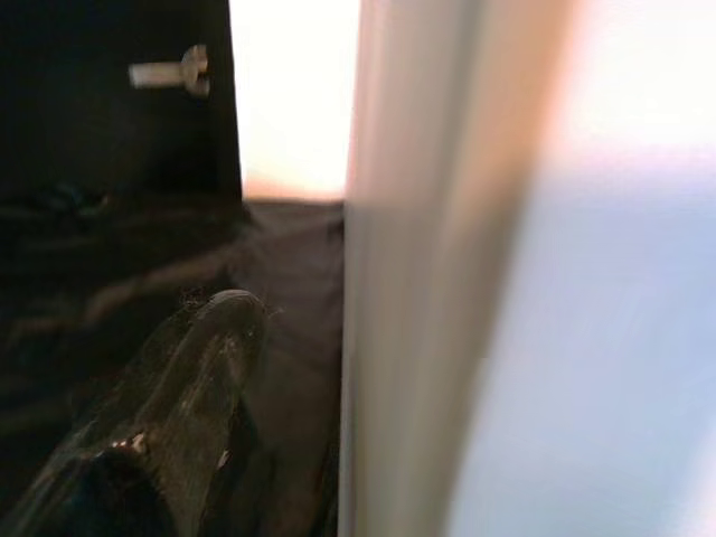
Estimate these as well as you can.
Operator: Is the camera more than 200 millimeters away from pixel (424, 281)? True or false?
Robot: False
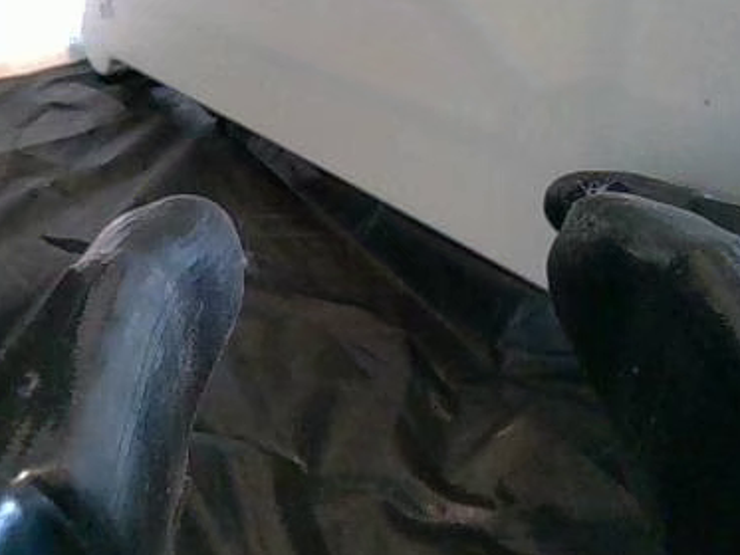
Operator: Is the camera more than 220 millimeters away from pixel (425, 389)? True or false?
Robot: True
